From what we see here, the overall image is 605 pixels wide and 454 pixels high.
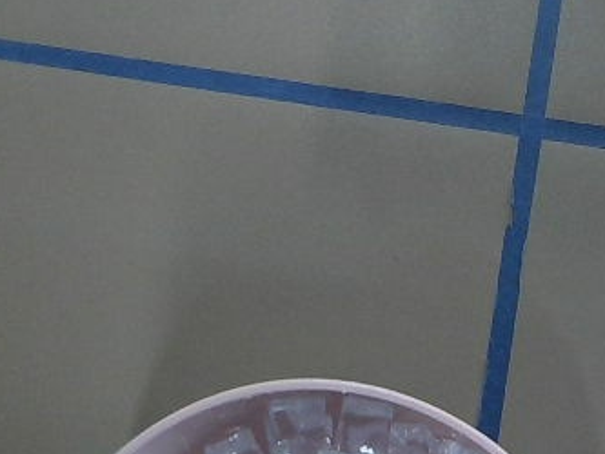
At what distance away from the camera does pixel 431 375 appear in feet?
1.22

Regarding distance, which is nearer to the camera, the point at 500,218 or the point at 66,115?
the point at 500,218

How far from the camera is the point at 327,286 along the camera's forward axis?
1.256ft

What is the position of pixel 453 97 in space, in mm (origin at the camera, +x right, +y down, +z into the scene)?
(69, -59, 376)

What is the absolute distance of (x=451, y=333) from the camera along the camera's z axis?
14.64 inches

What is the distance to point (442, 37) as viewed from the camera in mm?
379

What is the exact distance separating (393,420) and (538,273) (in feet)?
0.32

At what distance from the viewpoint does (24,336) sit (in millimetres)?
406

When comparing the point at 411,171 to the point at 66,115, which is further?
the point at 66,115

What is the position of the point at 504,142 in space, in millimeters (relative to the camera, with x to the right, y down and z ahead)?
(91, -38, 371)

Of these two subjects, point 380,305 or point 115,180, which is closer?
point 380,305

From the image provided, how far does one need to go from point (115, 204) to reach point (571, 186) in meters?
0.21

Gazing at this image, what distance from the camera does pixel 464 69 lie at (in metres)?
0.38

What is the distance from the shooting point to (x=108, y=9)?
0.41 m

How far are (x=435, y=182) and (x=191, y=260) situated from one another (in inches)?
4.60

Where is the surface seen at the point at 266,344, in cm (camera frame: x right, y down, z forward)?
(-1.6, 5.2, 38.6)

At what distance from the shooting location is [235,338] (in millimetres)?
389

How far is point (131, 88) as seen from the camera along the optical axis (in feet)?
1.32

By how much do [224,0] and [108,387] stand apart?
186 mm

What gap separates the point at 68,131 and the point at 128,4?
0.07 metres

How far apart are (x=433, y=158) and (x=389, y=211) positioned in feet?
0.10
